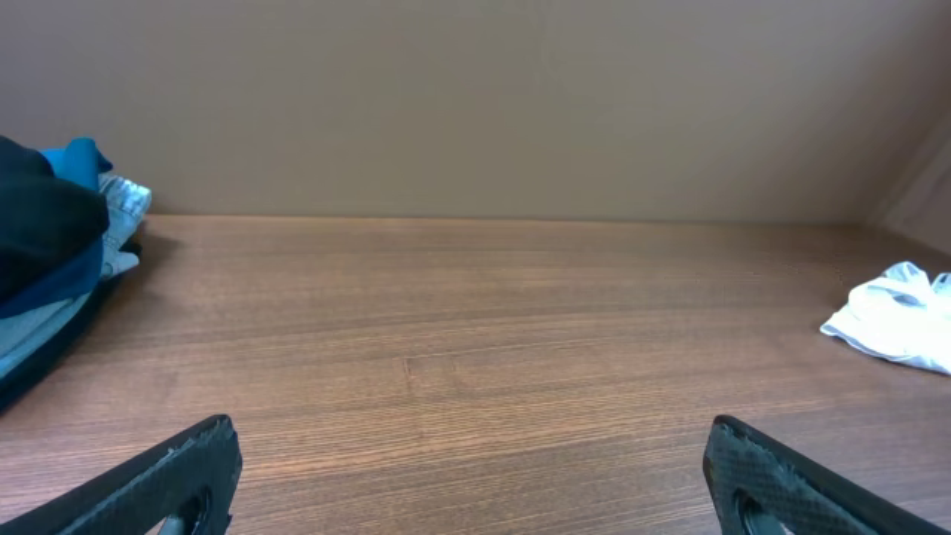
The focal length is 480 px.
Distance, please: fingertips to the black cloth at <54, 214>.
approximately 14.7 inches
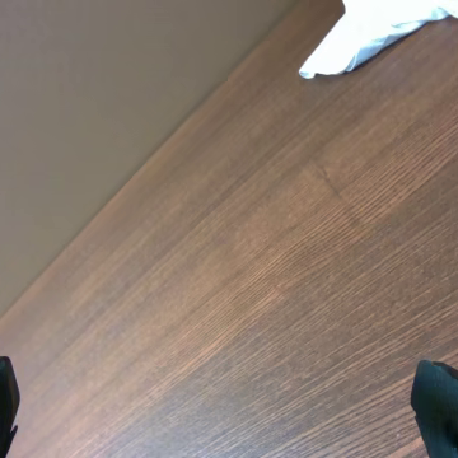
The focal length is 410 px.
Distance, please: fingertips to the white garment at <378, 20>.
approximately 15.0 inches
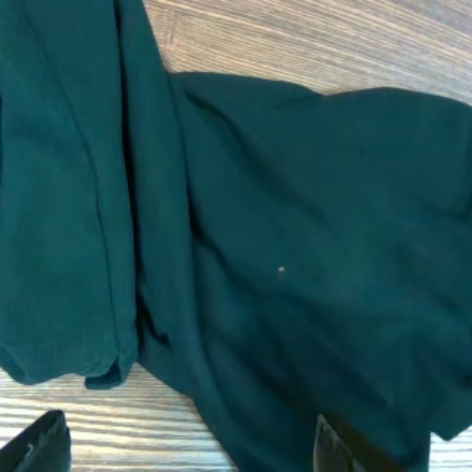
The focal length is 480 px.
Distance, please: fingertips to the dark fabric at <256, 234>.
approximately 6.7 inches
